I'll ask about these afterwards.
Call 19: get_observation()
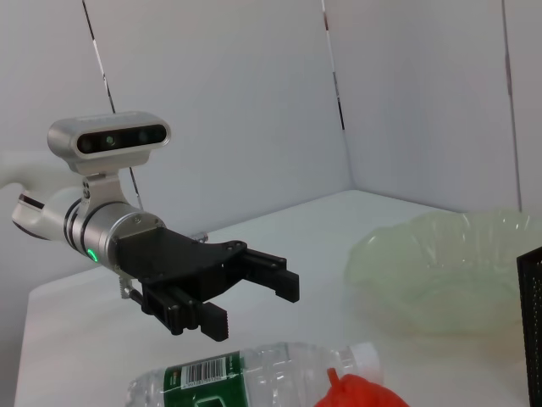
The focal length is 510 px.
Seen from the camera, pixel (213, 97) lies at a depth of 893 millimetres.
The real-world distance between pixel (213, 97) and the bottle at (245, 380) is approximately 628 millimetres.
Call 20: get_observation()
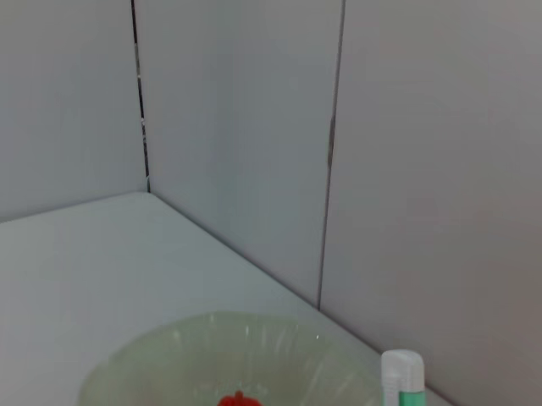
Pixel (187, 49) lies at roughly 639 millimetres from the camera.
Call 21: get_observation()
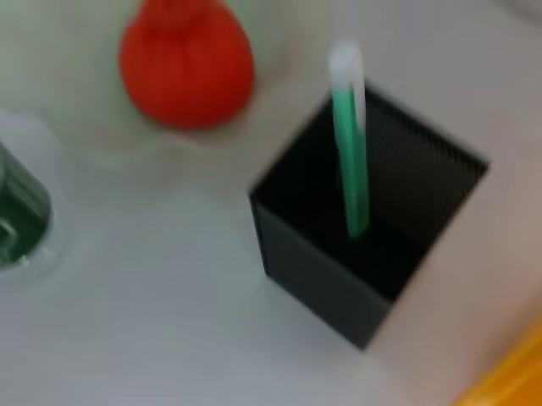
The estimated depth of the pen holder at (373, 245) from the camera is 309 millimetres.
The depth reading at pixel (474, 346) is 291 millimetres.
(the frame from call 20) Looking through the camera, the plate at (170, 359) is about 418 millimetres away.
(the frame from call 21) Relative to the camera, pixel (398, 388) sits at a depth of 284 millimetres.
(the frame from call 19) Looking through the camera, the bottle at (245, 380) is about 352 millimetres away.
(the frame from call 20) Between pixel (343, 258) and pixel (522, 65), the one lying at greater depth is pixel (343, 258).
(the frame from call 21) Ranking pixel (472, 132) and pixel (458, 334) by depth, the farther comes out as pixel (472, 132).
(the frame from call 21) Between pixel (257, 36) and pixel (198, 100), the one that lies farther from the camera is pixel (257, 36).
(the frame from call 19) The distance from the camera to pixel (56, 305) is 713 millimetres.
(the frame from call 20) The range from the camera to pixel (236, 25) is 550 millimetres.
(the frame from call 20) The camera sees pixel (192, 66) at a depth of 641 millimetres.
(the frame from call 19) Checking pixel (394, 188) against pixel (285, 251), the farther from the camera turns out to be pixel (394, 188).
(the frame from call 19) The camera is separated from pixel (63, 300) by 727 millimetres.
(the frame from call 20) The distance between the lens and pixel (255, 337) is 442 millimetres.
